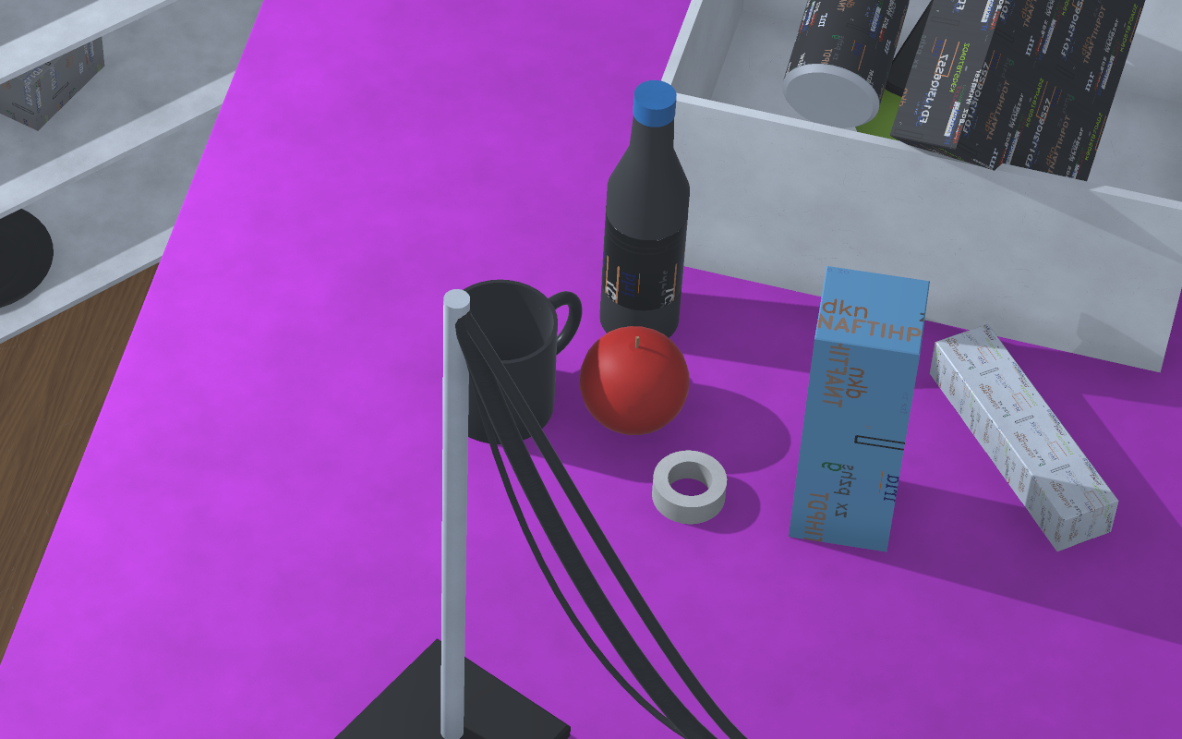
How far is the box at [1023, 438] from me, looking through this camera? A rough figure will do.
Its depth is about 2.4 metres.

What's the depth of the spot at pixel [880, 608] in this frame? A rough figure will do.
About 2.3 metres.

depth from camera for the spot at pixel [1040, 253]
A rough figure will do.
Maybe 2.4 metres.

